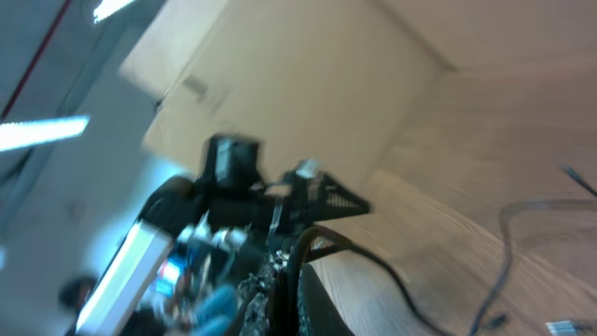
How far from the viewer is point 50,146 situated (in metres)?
3.32

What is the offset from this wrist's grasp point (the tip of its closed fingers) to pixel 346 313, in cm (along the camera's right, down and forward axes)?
(11.7, 30.7, 60.9)

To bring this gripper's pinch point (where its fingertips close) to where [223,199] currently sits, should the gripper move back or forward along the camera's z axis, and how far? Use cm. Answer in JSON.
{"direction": "forward", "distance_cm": 28.9}

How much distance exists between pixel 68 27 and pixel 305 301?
3.62 metres

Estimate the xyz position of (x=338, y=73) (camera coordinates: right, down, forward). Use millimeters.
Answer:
(129, -292, 945)

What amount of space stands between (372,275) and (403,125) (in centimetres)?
52.8

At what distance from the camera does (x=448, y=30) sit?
30.79 inches

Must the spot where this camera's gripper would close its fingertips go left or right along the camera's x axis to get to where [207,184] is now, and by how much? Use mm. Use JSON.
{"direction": "left", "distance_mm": 111}

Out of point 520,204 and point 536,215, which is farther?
point 520,204

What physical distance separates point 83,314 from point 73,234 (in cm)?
398.2

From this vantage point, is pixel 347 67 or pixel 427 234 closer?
pixel 427 234

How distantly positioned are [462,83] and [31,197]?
4.35 metres

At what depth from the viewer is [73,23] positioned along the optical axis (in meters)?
2.73

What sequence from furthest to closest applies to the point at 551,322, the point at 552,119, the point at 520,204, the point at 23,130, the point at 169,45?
1. the point at 23,130
2. the point at 169,45
3. the point at 552,119
4. the point at 520,204
5. the point at 551,322

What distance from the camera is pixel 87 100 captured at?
3.27 metres

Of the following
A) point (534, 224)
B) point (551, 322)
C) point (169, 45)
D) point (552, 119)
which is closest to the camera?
point (551, 322)

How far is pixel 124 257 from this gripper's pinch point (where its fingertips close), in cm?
36.6

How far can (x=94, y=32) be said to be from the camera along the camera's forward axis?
2.84m

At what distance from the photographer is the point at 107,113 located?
3.33 meters

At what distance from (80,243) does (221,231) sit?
13.475ft

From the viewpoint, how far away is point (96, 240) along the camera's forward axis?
11.776 ft

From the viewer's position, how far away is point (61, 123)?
2958 mm

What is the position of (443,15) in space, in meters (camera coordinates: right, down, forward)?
(0.365, -0.376, 0.745)

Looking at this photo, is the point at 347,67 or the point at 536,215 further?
the point at 347,67

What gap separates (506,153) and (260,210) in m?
0.49

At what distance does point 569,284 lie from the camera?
0.37 meters

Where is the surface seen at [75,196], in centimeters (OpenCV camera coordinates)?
(-256.0, 34.3, 346.6)
